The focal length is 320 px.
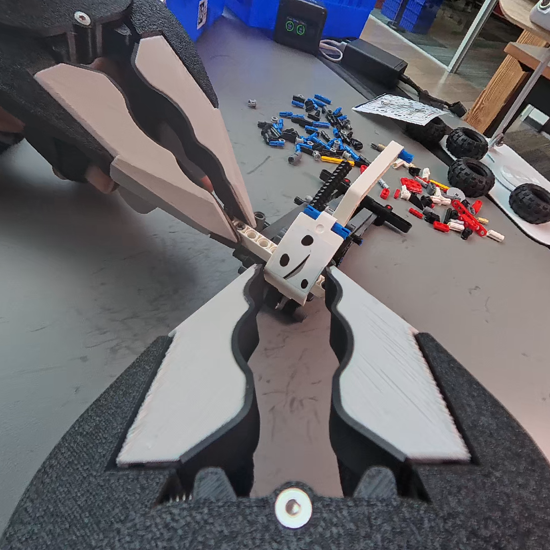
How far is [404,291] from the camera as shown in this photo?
261 mm

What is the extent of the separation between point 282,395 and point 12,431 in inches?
5.01

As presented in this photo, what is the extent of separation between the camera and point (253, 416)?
74 millimetres

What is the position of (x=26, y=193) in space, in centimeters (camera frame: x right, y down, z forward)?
(-16.9, -5.4, 23.8)

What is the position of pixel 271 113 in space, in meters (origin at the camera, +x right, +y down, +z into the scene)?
(-0.002, -0.189, 0.399)

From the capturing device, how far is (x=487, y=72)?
149.10 inches

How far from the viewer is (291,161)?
33.9 cm

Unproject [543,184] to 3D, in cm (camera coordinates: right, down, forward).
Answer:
(39.8, -13.2, 46.1)

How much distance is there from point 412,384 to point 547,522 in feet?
0.108

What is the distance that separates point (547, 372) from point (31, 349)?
0.352m

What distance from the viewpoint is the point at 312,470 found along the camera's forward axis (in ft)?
0.525

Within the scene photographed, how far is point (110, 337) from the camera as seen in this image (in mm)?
185

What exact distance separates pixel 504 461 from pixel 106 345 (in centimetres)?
18.5

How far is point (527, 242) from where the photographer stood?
0.357 meters

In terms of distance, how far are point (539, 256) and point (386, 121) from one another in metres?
0.271

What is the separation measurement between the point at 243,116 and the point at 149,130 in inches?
8.30

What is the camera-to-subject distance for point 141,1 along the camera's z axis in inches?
6.82

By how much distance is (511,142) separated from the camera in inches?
103.99
